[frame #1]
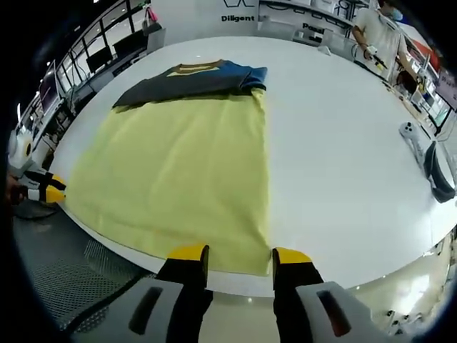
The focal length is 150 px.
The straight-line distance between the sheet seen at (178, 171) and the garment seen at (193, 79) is 23.4 centimetres.
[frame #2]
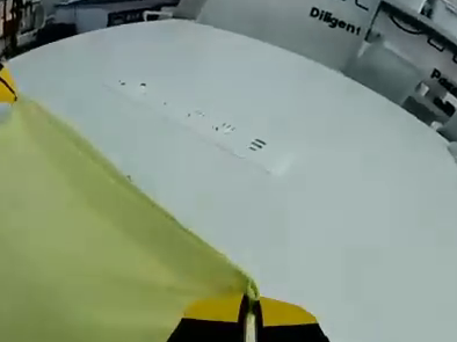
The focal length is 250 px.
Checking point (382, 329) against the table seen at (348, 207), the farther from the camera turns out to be the table seen at (348, 207).
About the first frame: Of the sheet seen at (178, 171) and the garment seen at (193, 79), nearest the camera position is the sheet.
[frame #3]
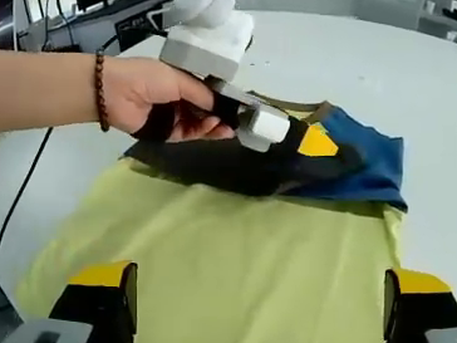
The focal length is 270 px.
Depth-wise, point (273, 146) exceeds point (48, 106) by 7.9 centimetres.
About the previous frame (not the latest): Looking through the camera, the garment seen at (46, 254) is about 12.4 centimetres away.
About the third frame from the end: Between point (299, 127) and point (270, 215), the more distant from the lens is point (299, 127).
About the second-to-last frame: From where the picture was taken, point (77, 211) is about 15.2 centimetres away.
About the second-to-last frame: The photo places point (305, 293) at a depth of 15.1 centimetres.
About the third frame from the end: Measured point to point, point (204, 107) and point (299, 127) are 14.5 centimetres apart.
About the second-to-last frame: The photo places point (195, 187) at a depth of 20.9 centimetres.
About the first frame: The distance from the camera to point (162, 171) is 15.9 centimetres.
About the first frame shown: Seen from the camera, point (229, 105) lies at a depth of 21.3 centimetres.
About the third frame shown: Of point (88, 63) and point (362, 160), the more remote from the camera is point (362, 160).
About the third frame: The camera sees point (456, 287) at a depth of 16.2 centimetres.
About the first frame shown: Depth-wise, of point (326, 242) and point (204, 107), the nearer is point (326, 242).
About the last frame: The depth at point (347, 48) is 57.6 centimetres.
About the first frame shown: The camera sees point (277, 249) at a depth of 10.2 centimetres.
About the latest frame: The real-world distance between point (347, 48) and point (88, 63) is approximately 62.0 centimetres.
